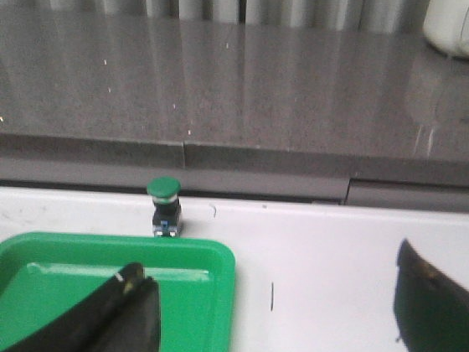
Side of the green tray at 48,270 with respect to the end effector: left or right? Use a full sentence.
To grasp the green tray at 48,270, the jaws have to slide left.
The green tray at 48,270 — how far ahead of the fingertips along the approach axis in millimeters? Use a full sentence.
The forward distance from the fingertips along the approach axis to the green tray at 48,270 is 301 millimeters.
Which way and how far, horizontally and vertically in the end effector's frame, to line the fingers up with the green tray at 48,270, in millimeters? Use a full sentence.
To line the gripper up with the green tray at 48,270 in its own frame, it should move 248 millimeters to the left and 191 millimeters down.
